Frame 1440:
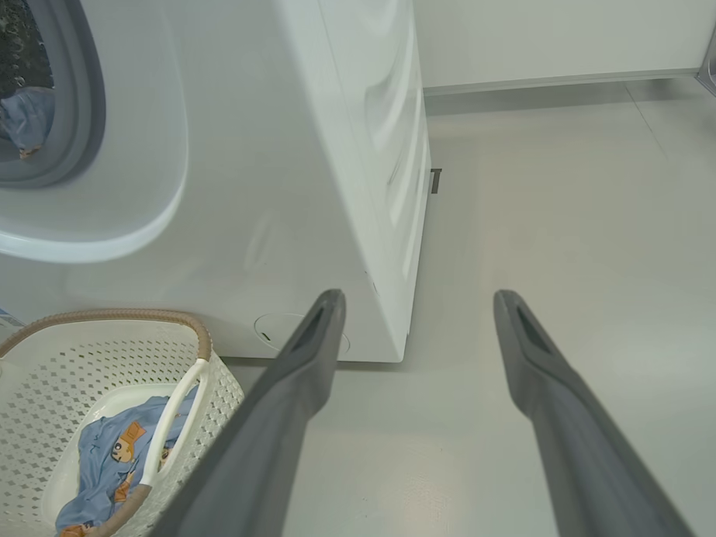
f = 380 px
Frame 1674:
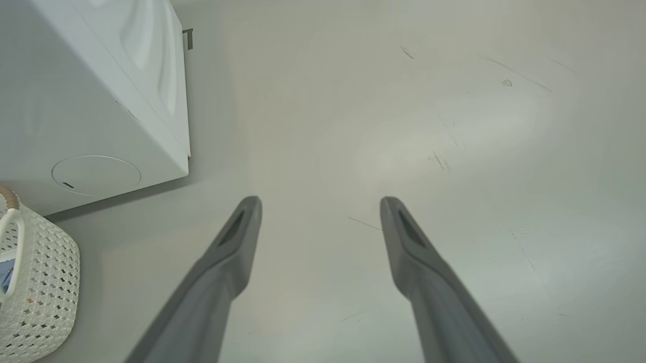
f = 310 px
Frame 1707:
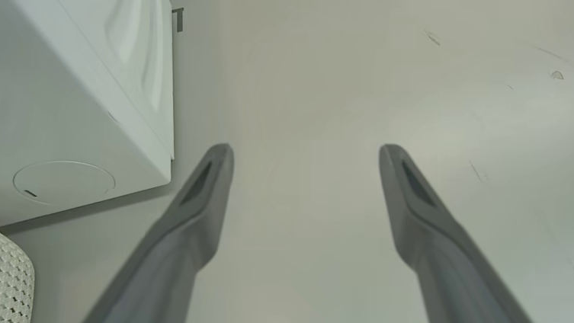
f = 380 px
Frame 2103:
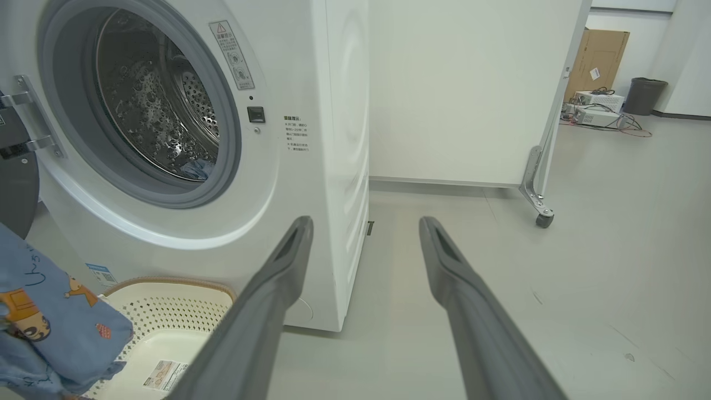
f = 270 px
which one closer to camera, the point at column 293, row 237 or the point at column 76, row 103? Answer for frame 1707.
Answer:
The point at column 76, row 103.
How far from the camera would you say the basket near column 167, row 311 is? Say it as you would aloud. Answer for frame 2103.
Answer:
Five hundred seventy-four millimetres.
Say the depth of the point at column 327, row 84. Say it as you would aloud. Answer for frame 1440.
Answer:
Two hundred forty-three millimetres.
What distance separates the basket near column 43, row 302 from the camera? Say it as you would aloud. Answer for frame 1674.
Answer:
Three hundred forty-one millimetres.
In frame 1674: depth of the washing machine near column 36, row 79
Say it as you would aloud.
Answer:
Two hundred seventy-one millimetres.
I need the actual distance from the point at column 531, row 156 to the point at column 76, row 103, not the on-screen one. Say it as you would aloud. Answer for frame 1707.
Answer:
Five hundred fifty millimetres.
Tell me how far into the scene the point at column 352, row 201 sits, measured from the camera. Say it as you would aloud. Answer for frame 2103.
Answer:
Five hundred eighty-four millimetres.
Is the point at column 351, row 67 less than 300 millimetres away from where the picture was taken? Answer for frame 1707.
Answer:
Nope.
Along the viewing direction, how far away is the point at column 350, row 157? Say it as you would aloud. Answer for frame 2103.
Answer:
Five hundred twenty-three millimetres.
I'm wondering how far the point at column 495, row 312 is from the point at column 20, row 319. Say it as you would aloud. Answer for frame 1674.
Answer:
Five hundred fifty-eight millimetres.
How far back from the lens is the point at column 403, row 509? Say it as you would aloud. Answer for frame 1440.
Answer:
Three hundred eighty-two millimetres.
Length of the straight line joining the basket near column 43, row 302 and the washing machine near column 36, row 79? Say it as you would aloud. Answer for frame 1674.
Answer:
Two hundred sixty-six millimetres.
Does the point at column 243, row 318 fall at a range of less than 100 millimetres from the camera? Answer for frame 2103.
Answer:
Yep.
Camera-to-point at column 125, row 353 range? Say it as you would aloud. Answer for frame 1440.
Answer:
Five hundred fifteen millimetres.
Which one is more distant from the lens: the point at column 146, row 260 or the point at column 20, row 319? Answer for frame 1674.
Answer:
The point at column 146, row 260.
